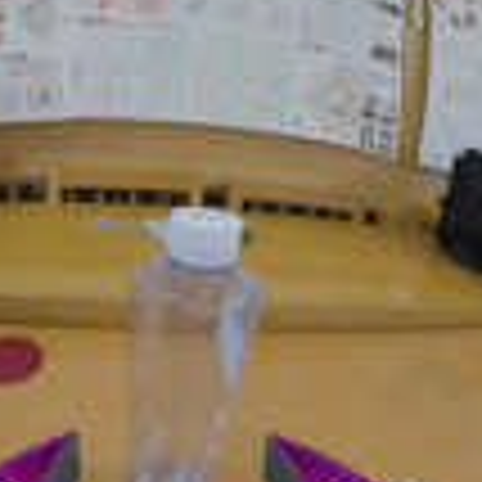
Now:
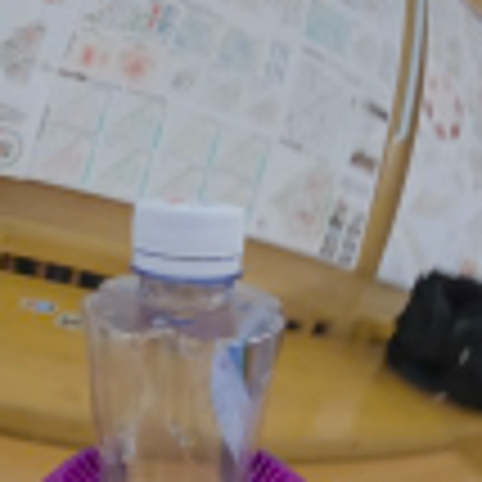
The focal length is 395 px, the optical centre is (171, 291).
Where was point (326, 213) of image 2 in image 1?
[358, 107]
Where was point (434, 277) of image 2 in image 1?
[470, 155]
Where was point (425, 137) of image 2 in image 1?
[441, 27]
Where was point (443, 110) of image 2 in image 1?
[454, 1]
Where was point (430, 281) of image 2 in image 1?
[466, 160]
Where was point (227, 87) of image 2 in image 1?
[239, 5]
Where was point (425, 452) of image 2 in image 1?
[478, 328]
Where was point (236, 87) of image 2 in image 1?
[247, 3]
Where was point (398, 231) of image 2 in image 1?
[432, 119]
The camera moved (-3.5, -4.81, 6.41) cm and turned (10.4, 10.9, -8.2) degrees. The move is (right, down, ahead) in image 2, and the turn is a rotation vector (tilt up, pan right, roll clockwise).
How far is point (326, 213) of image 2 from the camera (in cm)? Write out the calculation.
Same point in image 1: (358, 107)
Lens distortion: too large to triangulate
Depth by eye ~ 91.5 cm
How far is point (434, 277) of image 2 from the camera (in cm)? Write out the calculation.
Same point in image 1: (470, 155)
Lens distortion: too large to triangulate
Depth by eye ~ 76.1 cm
